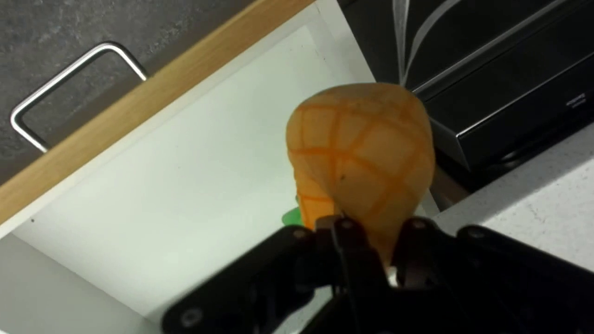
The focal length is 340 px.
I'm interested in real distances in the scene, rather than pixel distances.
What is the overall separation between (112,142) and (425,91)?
1.011ft

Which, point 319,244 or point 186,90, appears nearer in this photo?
point 319,244

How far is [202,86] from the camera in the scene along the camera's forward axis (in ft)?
0.686

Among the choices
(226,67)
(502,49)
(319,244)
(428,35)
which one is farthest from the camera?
(428,35)

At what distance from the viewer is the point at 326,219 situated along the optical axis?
0.142 metres

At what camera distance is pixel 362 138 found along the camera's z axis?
0.137 metres

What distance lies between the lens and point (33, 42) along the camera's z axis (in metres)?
0.862

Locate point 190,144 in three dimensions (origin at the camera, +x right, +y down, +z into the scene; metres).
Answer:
(-0.109, -0.023, 0.343)

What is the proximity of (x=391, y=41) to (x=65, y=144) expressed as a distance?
0.460 m

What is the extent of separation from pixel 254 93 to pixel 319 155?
0.203 meters

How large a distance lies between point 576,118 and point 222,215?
0.354 m

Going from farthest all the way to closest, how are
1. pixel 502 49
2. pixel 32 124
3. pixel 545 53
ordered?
pixel 32 124 > pixel 502 49 > pixel 545 53

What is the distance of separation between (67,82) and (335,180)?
3.395ft

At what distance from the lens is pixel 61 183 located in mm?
219

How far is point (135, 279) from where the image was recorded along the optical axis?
1.367ft

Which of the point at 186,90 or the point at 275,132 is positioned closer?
the point at 186,90

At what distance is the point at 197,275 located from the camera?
0.430 m

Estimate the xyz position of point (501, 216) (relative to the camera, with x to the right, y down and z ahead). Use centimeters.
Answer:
(15.1, 3.7, 25.3)

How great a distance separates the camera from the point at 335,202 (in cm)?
14.0

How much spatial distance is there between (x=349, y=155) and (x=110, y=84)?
39.32 inches

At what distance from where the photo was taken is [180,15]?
0.903 metres

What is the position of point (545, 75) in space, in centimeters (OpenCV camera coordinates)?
(20.9, -7.8, 28.8)

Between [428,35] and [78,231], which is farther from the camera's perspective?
[428,35]
